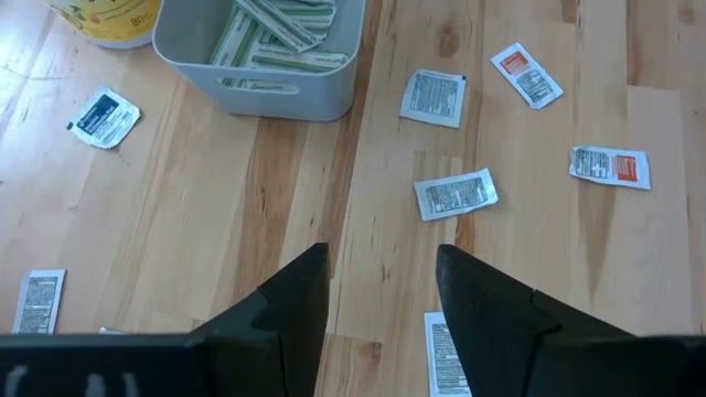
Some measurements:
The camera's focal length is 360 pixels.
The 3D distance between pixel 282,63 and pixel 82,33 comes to 7.3 inches.
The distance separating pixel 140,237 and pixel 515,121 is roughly 12.7 inches.
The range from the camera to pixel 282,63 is 12.0 inches.
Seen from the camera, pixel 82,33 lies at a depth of 12.4 inches.
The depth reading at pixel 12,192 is 11.8 inches.
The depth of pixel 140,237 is 11.3 inches.
